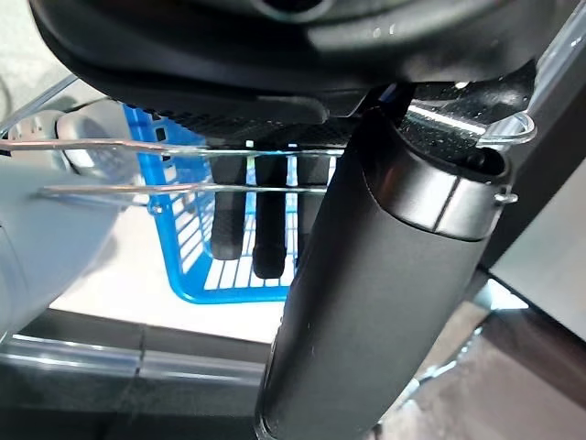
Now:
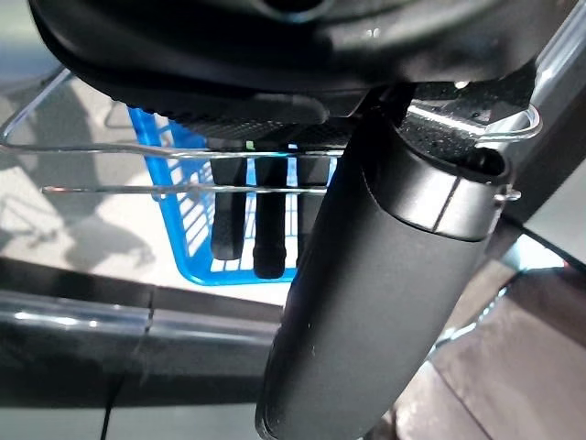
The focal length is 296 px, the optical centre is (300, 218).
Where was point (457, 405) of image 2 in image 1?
out of view
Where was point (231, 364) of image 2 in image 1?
[217, 404]
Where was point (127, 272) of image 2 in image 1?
[123, 314]
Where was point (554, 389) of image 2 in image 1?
[527, 427]
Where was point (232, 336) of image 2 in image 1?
[219, 377]
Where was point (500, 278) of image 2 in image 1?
[474, 317]
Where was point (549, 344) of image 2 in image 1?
[522, 382]
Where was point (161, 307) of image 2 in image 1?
[152, 348]
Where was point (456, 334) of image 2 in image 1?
[437, 371]
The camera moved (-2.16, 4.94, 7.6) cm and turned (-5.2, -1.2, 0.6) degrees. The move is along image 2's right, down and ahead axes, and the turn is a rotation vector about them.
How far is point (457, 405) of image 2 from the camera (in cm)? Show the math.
Match in image 1: out of view, so can't triangulate
Estimated depth ≈ 104.3 cm
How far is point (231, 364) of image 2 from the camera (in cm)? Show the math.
Match in image 1: (217, 404)
Lens distortion: small
Corrected for the turn = (217, 404) rotated by (5.2, 1.2, -0.6) degrees = (229, 368)
Disparity in y = 368 - 364 = 4 px, too small to triangulate
Estimated depth ≈ 77.5 cm
